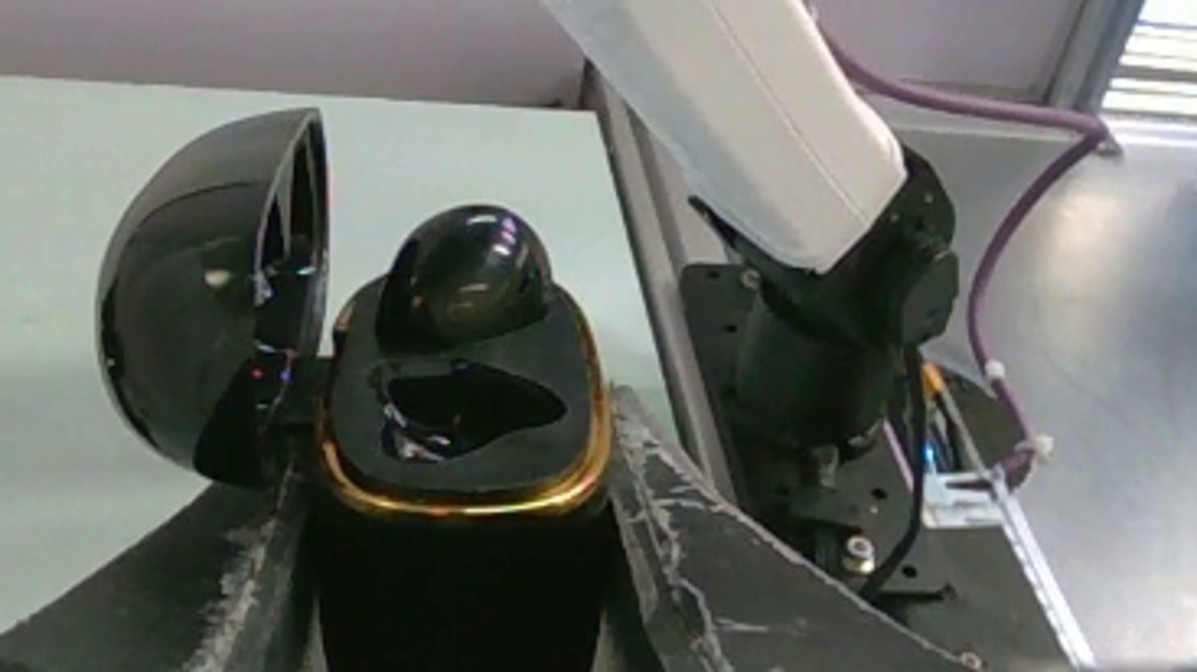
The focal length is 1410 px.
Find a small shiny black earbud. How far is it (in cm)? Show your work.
Pixel: (464, 285)
Edges: (383, 296), (547, 255)
Size in the image = √((547 − 383)² + (296 − 255)²) = 169 px
Physical size ≈ 1.6 cm
Distance = focal length × physical size / size in the image = 1410 × 1.6 / 169 = 13.3 cm
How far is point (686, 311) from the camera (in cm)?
64.0
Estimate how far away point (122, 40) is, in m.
0.808
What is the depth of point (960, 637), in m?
0.510
